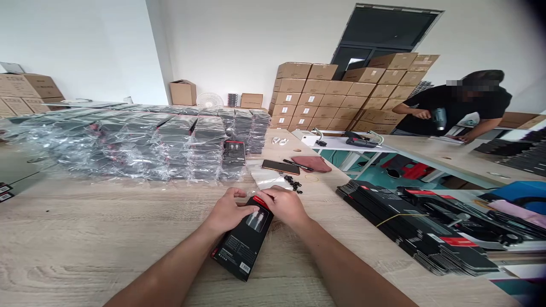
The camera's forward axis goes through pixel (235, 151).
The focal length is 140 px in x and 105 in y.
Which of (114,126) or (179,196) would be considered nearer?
(114,126)

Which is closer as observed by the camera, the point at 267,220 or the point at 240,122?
the point at 267,220

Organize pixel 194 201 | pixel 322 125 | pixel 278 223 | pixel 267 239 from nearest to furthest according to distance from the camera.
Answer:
pixel 267 239 → pixel 278 223 → pixel 194 201 → pixel 322 125

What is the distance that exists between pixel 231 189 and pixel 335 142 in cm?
112.3

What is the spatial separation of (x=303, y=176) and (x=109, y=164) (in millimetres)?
705

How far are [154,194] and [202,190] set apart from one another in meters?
0.15

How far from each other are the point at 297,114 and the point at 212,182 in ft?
7.64

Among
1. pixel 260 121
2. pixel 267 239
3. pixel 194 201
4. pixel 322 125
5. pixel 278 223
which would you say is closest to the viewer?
pixel 267 239

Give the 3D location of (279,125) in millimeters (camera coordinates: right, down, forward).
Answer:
(785, -617, 2416)

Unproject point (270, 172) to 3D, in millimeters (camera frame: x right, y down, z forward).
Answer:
(144, 116, 562)

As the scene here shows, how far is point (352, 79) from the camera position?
2023mm

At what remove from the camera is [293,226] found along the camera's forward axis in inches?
11.09

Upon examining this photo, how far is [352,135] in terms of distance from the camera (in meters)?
1.10

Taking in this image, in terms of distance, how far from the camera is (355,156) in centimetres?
139.0

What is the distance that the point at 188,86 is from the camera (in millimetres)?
1944

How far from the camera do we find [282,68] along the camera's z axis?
1.93 m

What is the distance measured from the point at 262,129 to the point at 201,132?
383mm

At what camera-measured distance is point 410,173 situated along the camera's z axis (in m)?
1.85

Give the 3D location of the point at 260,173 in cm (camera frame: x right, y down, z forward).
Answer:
(10.2, 12.0, 55.5)

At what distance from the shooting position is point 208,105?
4.874 ft

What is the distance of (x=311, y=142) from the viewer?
100.8 cm

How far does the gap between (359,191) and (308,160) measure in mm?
293

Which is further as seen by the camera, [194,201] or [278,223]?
[194,201]
